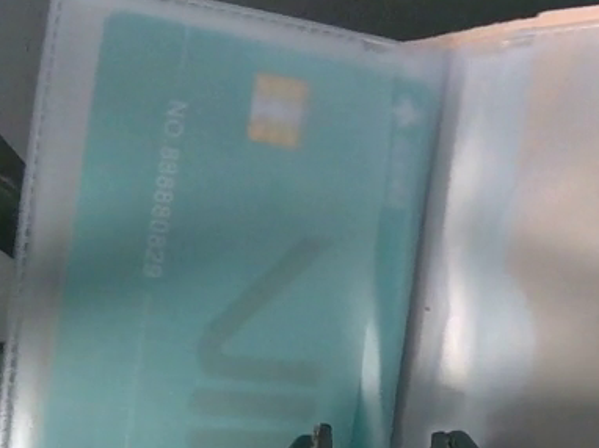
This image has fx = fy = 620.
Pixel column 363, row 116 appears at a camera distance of 10.2 centimeters.
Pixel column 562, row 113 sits 9.3 centimeters from the camera.
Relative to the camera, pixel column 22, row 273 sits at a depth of 9.2 centimeters.
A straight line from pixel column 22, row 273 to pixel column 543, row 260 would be 7.6 centimeters long.
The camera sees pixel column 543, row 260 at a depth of 9.0 centimeters.
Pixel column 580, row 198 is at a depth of 8.8 centimeters.
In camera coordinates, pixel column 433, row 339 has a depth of 10.1 centimeters.
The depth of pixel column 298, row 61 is 9.9 centimeters.
